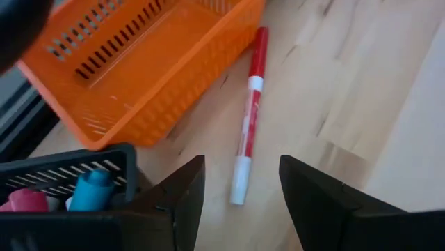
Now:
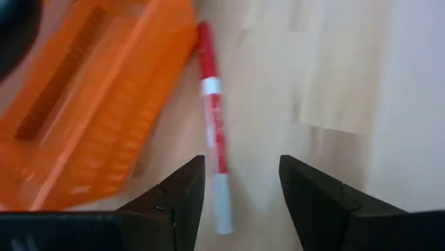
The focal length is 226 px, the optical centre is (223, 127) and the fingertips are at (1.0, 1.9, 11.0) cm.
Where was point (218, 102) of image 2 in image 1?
[258, 98]
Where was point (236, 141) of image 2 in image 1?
[263, 134]
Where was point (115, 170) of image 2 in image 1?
[159, 127]
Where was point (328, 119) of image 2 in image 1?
[344, 140]
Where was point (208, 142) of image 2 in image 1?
[243, 128]
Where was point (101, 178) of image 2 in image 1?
[148, 131]
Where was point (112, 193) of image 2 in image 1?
[149, 146]
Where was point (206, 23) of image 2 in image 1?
[265, 29]
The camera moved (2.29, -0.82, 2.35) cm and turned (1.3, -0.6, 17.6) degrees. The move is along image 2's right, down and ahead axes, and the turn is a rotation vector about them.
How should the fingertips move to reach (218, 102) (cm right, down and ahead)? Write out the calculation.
In image 1: (258, 98)
Lens distortion: small
Corrected for the turn = (258, 98) rotated by (-1.3, 0.6, -17.6) degrees = (251, 94)
Shift in x = 251 - 218 = 33 px
Pixels from centre = 251 - 223 = 28 px
Depth = (focal length * move right - pixels from centre * move ahead) / shift = (226 * 2.29 - 28 * 2.35) / 33 = (517.54 - 65.8) / 33 = 451.74 / 33 = 13.7 cm
Right of the camera = (x - centre x) * depth / focal length = (218 - 223) * 13.7 / 226 = -0.3 cm
Down from the camera = (y - centre y) * depth / focal length = (102 - 127) * 13.7 / 226 = -1.5 cm
Offset = (right, down, depth) - fingertips = (-0.3, -1.5, 13.7) - (1.0, 1.9, 11.0) = (-1.3, -3.4, 2.7) cm
Between the fingers? no
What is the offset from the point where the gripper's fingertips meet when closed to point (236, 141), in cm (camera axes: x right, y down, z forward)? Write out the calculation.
In image 1: (263, 134)
Lens distortion: small
Corrected for the turn = (263, 134) rotated by (-1.3, 0.6, -17.6) degrees = (266, 126)
Shift in x = 266 - 236 = 30 px
Pixels from centre = 266 - 223 = 43 px
Depth = (focal length * move right - pixels from centre * move ahead) / shift = (226 * 2.29 - 43 * 2.35) / 30 = (517.54 - 101.05) / 30 = 416.49 / 30 = 13.9 cm
Right of the camera = (x - centre x) * depth / focal length = (236 - 223) * 13.9 / 226 = 0.8 cm
Down from the camera = (y - centre y) * depth / focal length = (141 - 127) * 13.9 / 226 = 0.9 cm
Offset = (right, down, depth) - fingertips = (0.8, 0.9, 13.9) - (1.0, 1.9, 11.0) = (-0.2, -1.0, 2.9) cm
Between the fingers? no
